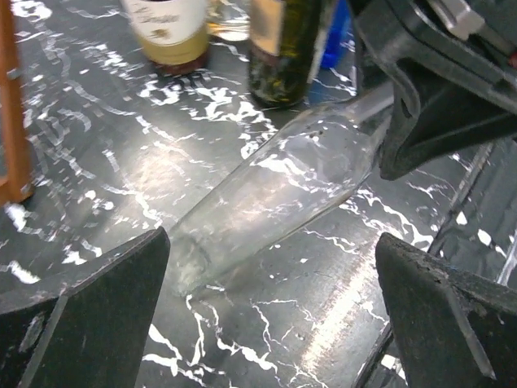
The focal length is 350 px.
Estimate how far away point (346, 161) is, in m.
0.179
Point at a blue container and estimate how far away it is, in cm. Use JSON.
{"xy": [335, 50], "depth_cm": 39.8}
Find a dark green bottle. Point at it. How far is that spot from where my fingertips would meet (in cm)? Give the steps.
Where the fingertips would meet: pixel (268, 237), depth: about 14.9 cm
Dark green bottle: pixel (289, 19), depth: about 27.3 cm
Ahead = object depth - fingertip depth = 27.3 - 14.9 = 12.4 cm
Right of the fingertips: about 1.4 cm
Down from the fingertips: about -15.5 cm
Total distance = sqrt(ahead^2 + right^2 + down^2) = sqrt(12.4^2 + 1.4^2 + (-15.5)^2) = 19.9 cm
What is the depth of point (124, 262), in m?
0.107
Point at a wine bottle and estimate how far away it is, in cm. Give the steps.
Location: (167, 17)
Edge pixels: (136, 35), (208, 35)
Span in the image = 208 - 136 = 72 px
True span: about 7.1 cm
Distance = focal length * true span / span in the image = 350 * 7.1 / 72 = 34.5 cm
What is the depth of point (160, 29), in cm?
32.6
